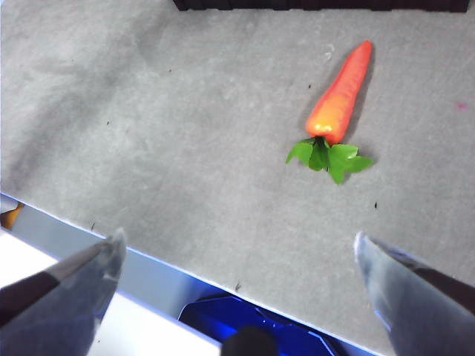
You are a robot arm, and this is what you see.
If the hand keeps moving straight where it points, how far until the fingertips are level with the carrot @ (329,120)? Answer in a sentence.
The approach-axis offset between the TCP and the carrot @ (329,120) is 23.4 centimeters.
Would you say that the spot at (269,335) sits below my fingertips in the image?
Yes.
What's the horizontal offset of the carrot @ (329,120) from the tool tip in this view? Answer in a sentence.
The arm's lateral step to align the jaws with the carrot @ (329,120) is 9.1 centimeters right.
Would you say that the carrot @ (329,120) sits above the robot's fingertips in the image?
Yes.
